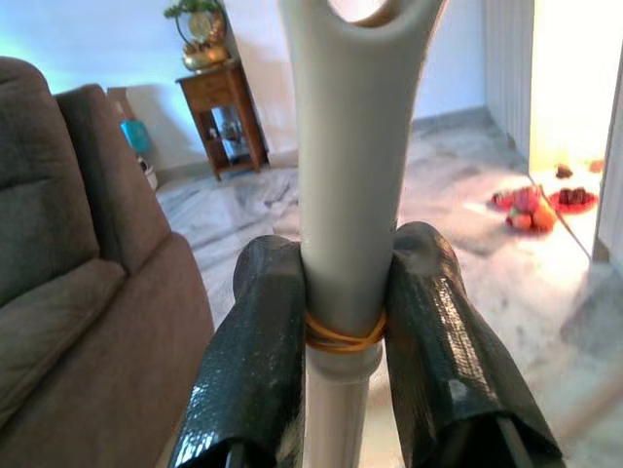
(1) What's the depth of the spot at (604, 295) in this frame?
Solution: around 40.8 in
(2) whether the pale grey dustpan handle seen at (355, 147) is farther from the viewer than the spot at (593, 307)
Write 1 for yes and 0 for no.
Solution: 0
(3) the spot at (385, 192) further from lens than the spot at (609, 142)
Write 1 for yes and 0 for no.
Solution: 0
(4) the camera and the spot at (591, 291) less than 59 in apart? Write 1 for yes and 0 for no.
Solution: 1
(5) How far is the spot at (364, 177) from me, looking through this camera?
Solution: around 2.7 in
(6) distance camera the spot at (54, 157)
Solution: around 28.5 in
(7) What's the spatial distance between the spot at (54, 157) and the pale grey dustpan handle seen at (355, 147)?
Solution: around 32.5 in
